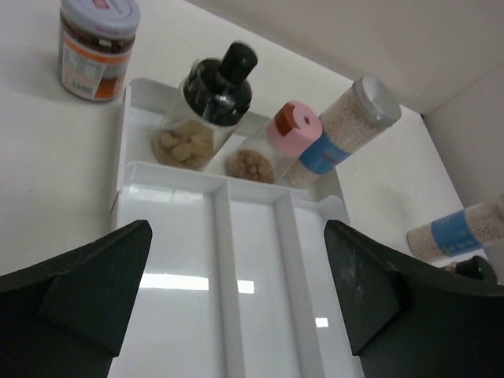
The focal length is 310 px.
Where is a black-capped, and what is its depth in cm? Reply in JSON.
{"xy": [212, 102], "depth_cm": 24.7}
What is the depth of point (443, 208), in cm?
60.5
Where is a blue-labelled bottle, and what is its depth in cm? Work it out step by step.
Pixel: (461, 237)
Opposite edges: (453, 213), (466, 252)
Size in pixels = √((466 - 453)² + (252 - 213)²) = 41 px
Actual size ≈ 5.6 cm
Depth = focal length × actual size / size in pixels = 310 × 5.6 / 41 = 42.3 cm
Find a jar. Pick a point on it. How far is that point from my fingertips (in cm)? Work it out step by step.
Where the fingertips would meet: pixel (236, 227), depth ≈ 14.9 cm
Jar: pixel (98, 49), depth ≈ 26.1 cm
Ahead = object depth - fingertip depth = 26.1 - 14.9 = 11.2 cm
Right of the fingertips ≈ -12.3 cm
Down from the fingertips ≈ -14.1 cm
Distance = √(ahead² + right² + down²) = √(11.2² + (-12.3)² + (-14.1)²) = 21.8 cm
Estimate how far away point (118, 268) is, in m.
0.12
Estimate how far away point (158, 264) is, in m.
0.27
